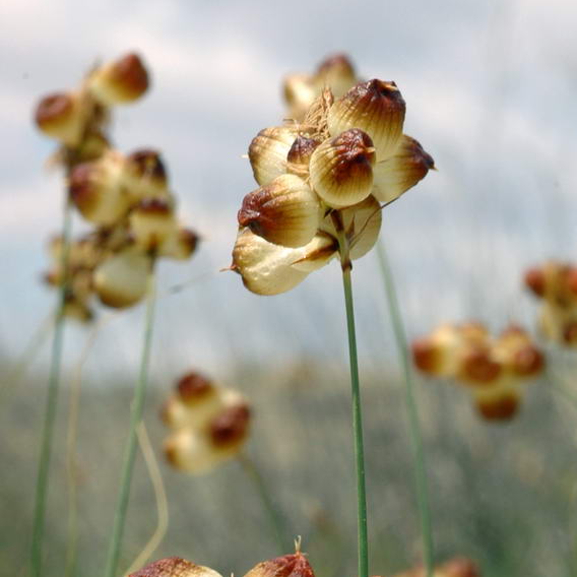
(1) I'd like the distance from the camera to pixel (351, 156).
A. 31 centimetres
B. 44 centimetres
C. 16 centimetres
D. 22 centimetres
Solution: D
(2) Estimate depth: the cream colored seed pod seen at (277, 262).
A. 46 centimetres
B. 90 centimetres
C. 12 centimetres
D. 23 centimetres
Solution: D
(3) Pixel (284, 157) — depth?
A. 42 centimetres
B. 23 centimetres
Solution: B
(4) Under 10 centimetres from the camera, pixel (371, 123)?
A. Yes
B. No
Solution: B
(5) Checking: how far is the cream colored seed pod seen at (277, 262) from pixel (351, 156)? Roughly is fine.
Solution: 2 centimetres
